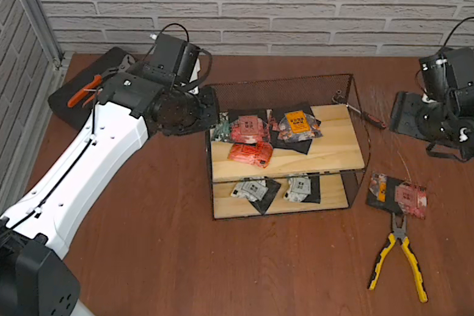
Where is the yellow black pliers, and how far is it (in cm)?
(398, 220), 92.3 cm
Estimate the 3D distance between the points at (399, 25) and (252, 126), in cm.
57.5
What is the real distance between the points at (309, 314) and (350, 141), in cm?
33.0
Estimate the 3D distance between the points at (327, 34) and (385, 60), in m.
0.179
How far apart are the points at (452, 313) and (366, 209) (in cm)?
24.2
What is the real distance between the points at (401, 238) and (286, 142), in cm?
31.3
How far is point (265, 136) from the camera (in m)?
0.851
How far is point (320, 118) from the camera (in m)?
0.889
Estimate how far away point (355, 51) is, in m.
1.261
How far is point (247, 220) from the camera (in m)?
0.932
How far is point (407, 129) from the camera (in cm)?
68.1
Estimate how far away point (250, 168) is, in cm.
82.1
